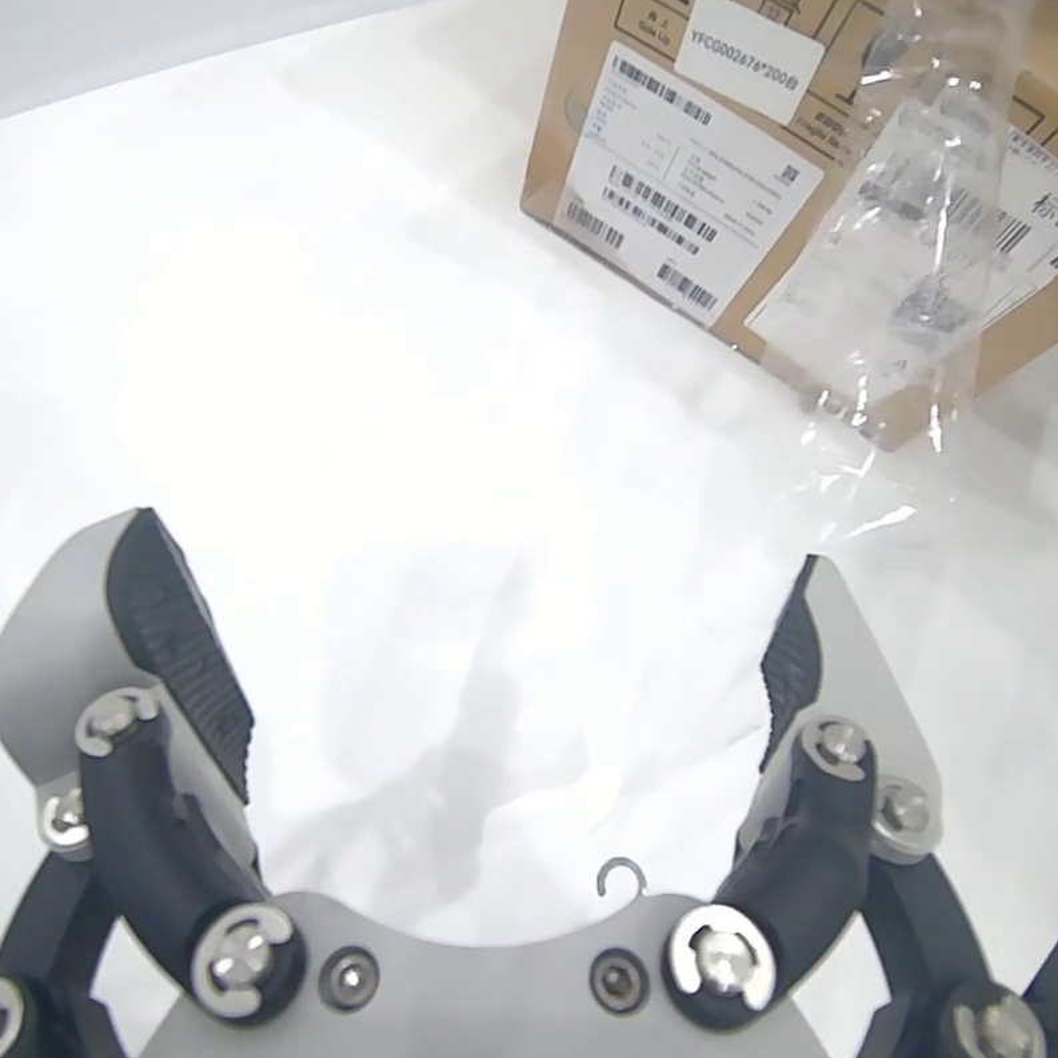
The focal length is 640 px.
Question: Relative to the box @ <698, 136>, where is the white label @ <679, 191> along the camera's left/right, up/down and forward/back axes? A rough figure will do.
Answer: left 0.00 m, down 0.01 m and forward 0.02 m

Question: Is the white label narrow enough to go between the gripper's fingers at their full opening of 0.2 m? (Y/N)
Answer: Y

